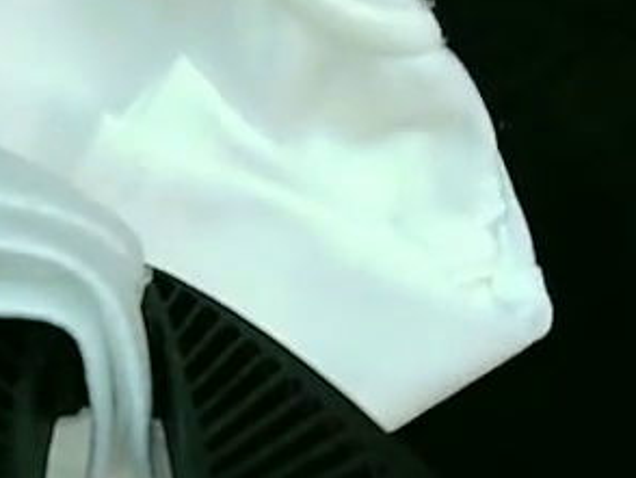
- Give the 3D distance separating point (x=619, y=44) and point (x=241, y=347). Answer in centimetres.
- roughly 10.2 cm
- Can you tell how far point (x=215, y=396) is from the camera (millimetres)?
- The depth is 112 mm.
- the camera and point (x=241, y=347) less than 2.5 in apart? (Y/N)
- N.
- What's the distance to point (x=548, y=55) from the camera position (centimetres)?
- It's 18.3 cm away.
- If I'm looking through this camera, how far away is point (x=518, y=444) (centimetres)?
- 19.8 cm.
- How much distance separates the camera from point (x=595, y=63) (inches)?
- It's about 7.3 in away.
